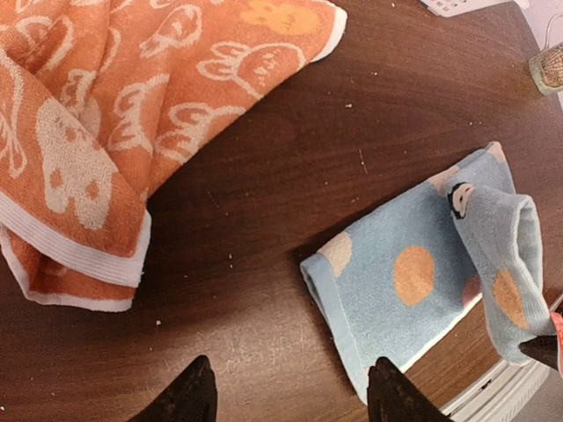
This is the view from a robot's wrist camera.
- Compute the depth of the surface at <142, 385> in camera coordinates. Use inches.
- 5.7 inches.
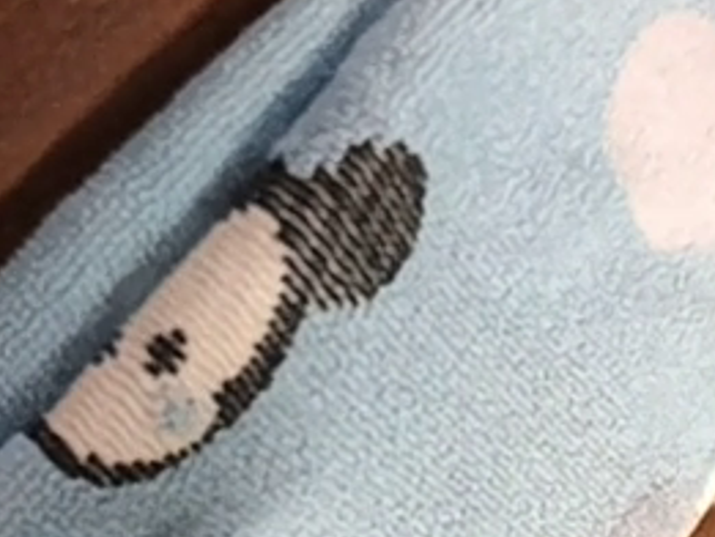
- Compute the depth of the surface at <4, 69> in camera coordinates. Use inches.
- 4.1 inches.
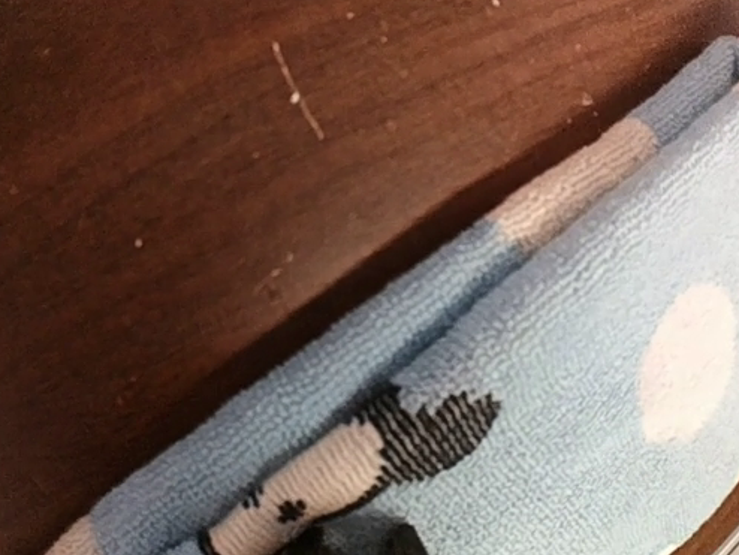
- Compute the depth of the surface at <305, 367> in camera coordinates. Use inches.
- 3.3 inches.
